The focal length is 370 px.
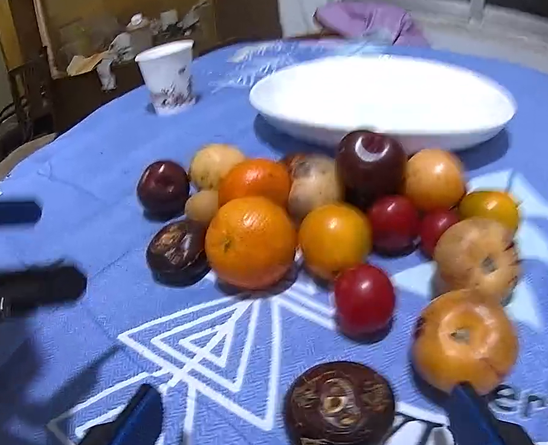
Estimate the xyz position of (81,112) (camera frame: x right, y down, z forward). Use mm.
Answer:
(-916, -556, 1557)

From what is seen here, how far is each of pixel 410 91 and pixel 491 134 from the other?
6.59 inches

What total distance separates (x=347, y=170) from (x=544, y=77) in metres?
0.556

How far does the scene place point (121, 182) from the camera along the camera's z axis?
31.9 centimetres

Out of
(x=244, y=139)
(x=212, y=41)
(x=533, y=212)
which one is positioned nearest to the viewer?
(x=533, y=212)

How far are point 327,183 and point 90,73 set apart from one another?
1.590 m

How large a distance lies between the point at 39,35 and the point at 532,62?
8.019ft

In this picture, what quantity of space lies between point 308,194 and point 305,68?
282 millimetres

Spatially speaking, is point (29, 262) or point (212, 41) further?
point (212, 41)

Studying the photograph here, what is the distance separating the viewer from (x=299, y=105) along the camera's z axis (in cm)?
38.8

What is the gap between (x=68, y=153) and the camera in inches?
15.89

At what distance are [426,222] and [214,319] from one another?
12.4 centimetres

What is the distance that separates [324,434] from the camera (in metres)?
0.111

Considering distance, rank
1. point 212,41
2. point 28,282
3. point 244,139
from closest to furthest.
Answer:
point 28,282 → point 244,139 → point 212,41

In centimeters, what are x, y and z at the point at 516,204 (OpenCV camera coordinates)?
(13.5, -1.5, 17.8)

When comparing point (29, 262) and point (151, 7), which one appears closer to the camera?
point (29, 262)

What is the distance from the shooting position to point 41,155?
1.362 ft

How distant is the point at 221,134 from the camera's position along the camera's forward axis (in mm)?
367

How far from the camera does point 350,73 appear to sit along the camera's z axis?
431 mm

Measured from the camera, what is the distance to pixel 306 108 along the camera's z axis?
377 mm

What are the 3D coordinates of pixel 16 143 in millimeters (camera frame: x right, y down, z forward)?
(-1495, -524, 1762)

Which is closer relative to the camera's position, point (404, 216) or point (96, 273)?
point (404, 216)

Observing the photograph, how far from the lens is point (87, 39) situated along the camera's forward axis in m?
1.649
